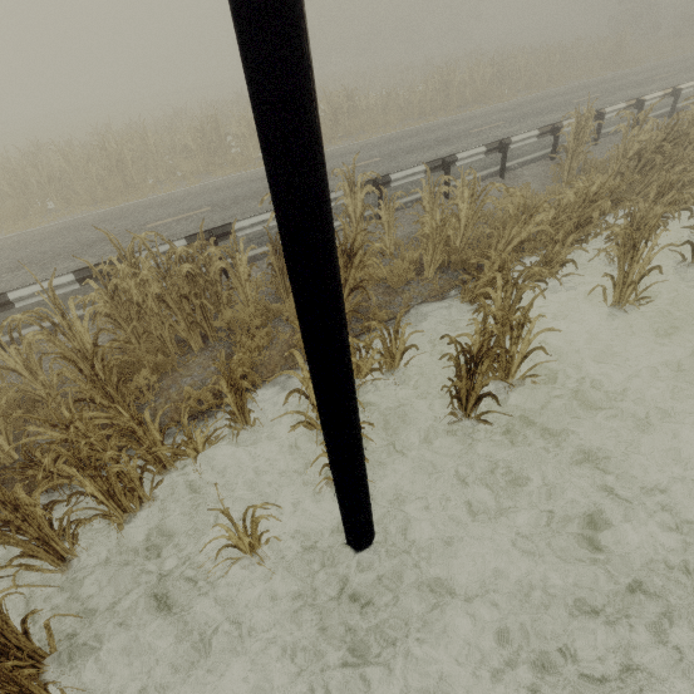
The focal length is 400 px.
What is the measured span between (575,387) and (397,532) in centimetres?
345

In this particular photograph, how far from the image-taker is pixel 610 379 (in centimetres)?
586

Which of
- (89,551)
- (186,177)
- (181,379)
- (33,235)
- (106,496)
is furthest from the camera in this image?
(186,177)

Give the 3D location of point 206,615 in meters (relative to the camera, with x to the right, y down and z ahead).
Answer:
(-1.35, 2.59, 3.76)

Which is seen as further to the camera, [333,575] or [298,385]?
[298,385]

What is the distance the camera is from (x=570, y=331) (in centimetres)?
686

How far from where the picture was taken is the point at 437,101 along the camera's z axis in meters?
21.5

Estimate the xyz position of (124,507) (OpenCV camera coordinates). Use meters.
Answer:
(-2.40, 1.74, 4.25)

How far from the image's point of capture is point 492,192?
34.3 feet

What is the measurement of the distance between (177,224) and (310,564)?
9.41 metres

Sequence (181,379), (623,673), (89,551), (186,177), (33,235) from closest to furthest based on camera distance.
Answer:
1. (623,673)
2. (89,551)
3. (181,379)
4. (33,235)
5. (186,177)

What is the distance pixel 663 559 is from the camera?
3.82 metres

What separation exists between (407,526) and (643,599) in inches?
85.2

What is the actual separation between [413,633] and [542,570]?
4.58 feet

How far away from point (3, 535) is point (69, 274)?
16.4 ft

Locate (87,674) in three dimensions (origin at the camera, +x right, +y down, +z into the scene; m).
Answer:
(-2.32, 2.93, 3.46)

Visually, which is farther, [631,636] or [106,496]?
[106,496]

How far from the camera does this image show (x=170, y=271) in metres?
5.54

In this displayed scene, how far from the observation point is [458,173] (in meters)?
11.5

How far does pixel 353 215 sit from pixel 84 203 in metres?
12.0

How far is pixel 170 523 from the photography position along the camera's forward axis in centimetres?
457

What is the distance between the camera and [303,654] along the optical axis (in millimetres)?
3444

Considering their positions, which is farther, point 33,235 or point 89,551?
point 33,235
